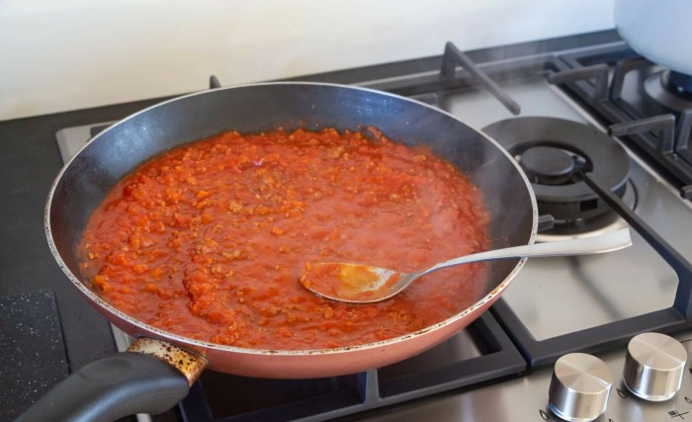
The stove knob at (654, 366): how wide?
1.5 inches.
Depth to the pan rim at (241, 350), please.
24.3 inches.
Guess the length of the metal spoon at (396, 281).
7.7 inches.
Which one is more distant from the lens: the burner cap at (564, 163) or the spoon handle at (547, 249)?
The burner cap.
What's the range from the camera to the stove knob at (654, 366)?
26.5 inches.
